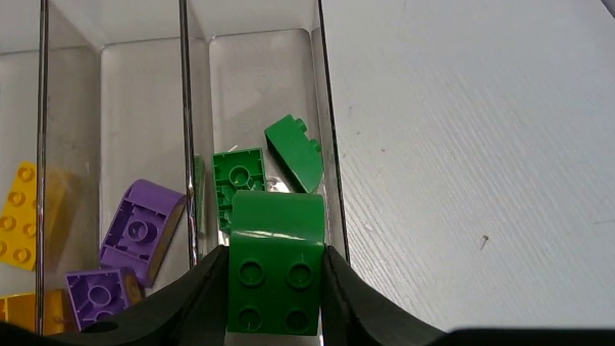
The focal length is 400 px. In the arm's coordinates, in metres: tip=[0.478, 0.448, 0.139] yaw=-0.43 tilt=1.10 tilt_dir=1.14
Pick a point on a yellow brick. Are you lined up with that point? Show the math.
Yellow brick: at (12, 228)
Going straight down, the gripper lands at: (276, 255)
Error right in the image ≈ -0.167 m
Error up in the image ≈ 0.025 m
Image right, in the arm's axes = (cos(yaw), sin(yaw)) = (cos(-0.43), sin(-0.43)) = (0.909, -0.417)
Image up, in the arm's axes = (-sin(yaw), cos(yaw)) = (0.417, 0.909)
Move = error right × image right + error up × image up = -0.167 × (0.909, -0.417) + 0.025 × (0.417, 0.909) = (-0.141, 0.092) m
Goal = tip + move = (0.478, 0.448) + (-0.141, 0.092) = (0.337, 0.540) m
Length of the move = √((-0.141)² + 0.092²) = 0.168 m
Lined up (within 0.02 m)? 0.168 ≥ 0.02, so no
